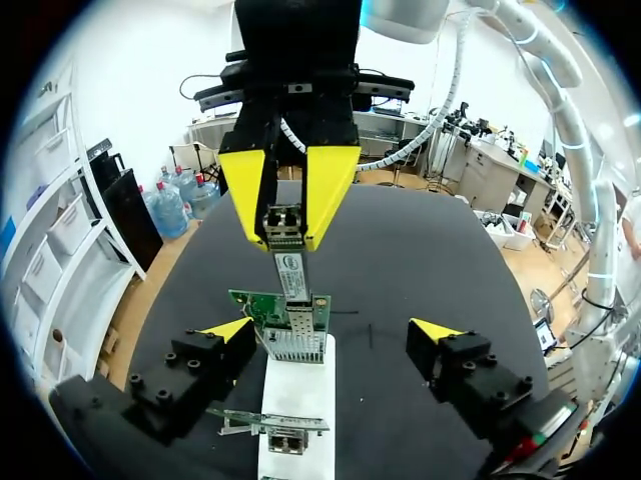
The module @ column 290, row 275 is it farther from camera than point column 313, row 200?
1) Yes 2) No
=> 1)
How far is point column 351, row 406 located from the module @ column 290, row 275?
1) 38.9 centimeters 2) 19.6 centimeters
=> 2)
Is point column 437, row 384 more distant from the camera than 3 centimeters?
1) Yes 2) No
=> 1)
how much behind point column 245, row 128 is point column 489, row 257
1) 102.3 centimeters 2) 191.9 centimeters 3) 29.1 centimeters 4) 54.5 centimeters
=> 3)
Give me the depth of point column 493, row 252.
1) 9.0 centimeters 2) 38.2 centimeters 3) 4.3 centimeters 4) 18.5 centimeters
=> 2)
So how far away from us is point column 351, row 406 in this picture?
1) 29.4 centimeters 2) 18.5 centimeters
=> 2)
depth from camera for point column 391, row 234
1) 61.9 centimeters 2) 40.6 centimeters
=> 2)
